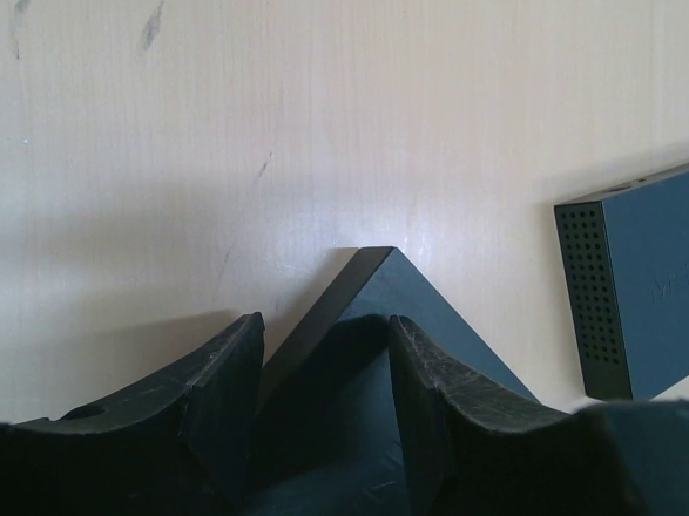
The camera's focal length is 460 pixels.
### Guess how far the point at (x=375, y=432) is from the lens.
15.1 centimeters.

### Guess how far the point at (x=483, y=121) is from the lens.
20.1 centimeters.

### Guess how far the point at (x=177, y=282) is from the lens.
14.7 centimeters.

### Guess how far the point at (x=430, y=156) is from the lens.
18.9 centimeters.

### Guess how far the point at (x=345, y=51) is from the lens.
17.3 centimeters.

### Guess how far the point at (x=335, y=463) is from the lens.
14.6 centimeters.

